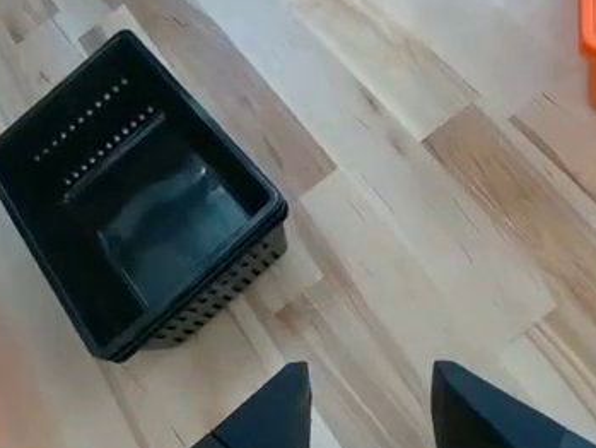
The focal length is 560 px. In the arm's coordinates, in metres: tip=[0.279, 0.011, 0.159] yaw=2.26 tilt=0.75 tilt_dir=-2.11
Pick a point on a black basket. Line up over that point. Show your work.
Black basket: pixel (147, 211)
Where the gripper would land: (452, 447)
Offset right in the picture: about -0.176 m
Offset up in the picture: about 0.146 m
Picture right, in the arm's axes = (cos(yaw), sin(yaw)) = (cos(2.26), sin(2.26)) = (-0.636, 0.772)
Picture up, in the arm's axes = (-sin(yaw), cos(yaw)) = (-0.772, -0.636)
Move = offset right * picture right + offset up * picture up = -0.176 * (-0.636, 0.772) + 0.146 * (-0.772, -0.636) = (-0.001, -0.229) m
Goal = tip + move = (0.279, 0.011) + (-0.001, -0.229) = (0.278, -0.218) m
Distance to move = sqrt((-0.001)^2 + (-0.229)^2) = 0.229 m
Lined up already (within 0.02 m)? 0.229 >= 0.02, so no
